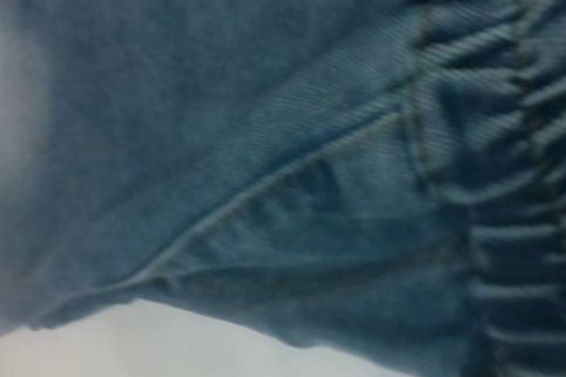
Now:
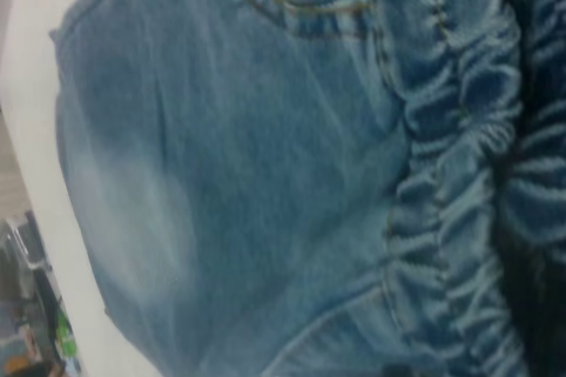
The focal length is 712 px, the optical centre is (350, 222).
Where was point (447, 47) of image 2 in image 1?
out of view
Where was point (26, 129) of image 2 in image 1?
out of view
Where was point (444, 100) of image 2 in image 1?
out of view
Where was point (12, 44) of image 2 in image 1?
out of view
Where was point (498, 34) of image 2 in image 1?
out of view
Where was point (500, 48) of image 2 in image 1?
out of view
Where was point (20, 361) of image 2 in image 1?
out of view
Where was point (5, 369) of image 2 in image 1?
out of view
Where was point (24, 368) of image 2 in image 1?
out of view
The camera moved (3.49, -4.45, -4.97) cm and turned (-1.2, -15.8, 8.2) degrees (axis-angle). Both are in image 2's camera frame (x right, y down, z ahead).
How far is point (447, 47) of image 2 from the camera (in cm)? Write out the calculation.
Match in image 1: out of view, so can't triangulate
Estimated depth ≈ 16.3 cm
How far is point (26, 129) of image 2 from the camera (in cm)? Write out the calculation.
Match in image 1: out of view, so can't triangulate
Estimated depth ≈ 79.4 cm
